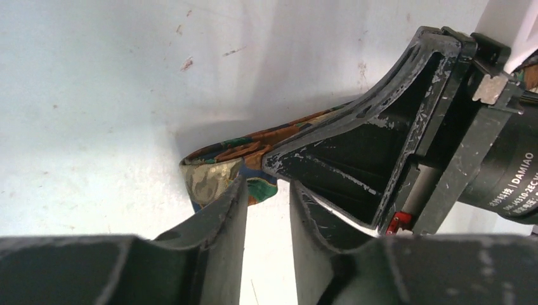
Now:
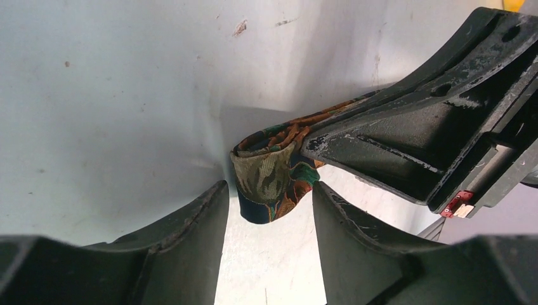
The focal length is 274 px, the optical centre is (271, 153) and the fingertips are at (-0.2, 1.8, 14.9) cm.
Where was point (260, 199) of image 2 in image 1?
[197, 199]
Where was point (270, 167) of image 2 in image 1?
[201, 175]
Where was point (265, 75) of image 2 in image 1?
[218, 96]
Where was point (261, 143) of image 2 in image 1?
[212, 154]
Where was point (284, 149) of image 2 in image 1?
[220, 163]
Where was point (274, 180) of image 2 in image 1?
[205, 186]
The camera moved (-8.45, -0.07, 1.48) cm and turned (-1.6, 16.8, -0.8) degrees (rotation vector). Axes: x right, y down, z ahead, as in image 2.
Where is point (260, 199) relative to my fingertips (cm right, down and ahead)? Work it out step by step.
Same point in image 1: (197, 199)
Lens distortion: small
Corrected for the turn = (197, 199) rotated by (1.6, -16.8, 0.8) degrees = (100, 195)
Disparity in x = 100 - 260 = -160 px
Pixels from centre = 100 - 271 = -171 px
Depth = (focal length × move right - pixels from centre × move ahead) / disparity = (274 × (-8.45) - (-171) × 1.48) / (-160) = (-2315.3 - (-253.08)) / (-160) = -2062.22 / (-160) = 12.9 cm
Right of the camera = (x - centre x) × depth / focal length = (260 - 271) × 12.9 / 274 = -0.5 cm
Down from the camera = (y - centre y) × depth / focal length = (199 - 153) × 12.9 / 274 = 2.2 cm
Offset = (right, down, depth) - fingertips = (-0.5, 2.2, 12.9) - (-0.2, 1.8, 14.9) = (-0.3, 0.4, -2.0) cm
Is that point where the fingertips would close? maybe
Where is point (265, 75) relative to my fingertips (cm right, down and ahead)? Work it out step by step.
Same point in image 1: (218, 96)
Lens distortion: small
Corrected for the turn = (218, 96) rotated by (1.6, -16.8, 0.8) degrees = (127, 80)
Disparity in x = 127 - 265 = -138 px
Pixels from centre = 127 - 271 = -144 px
Depth = (focal length × move right - pixels from centre × move ahead) / disparity = (274 × (-8.45) - (-144) × 1.48) / (-138) = (-2315.3 - (-213.12)) / (-138) = -2102.18 / (-138) = 15.2 cm
Right of the camera = (x - centre x) × depth / focal length = (265 - 271) × 15.2 / 274 = -0.3 cm
Down from the camera = (y - centre y) × depth / focal length = (75 - 153) × 15.2 / 274 = -4.3 cm
Offset = (right, down, depth) - fingertips = (-0.3, -4.3, 15.2) - (-0.2, 1.8, 14.9) = (-0.1, -6.1, 0.3) cm
Is that point where the fingertips would close? no
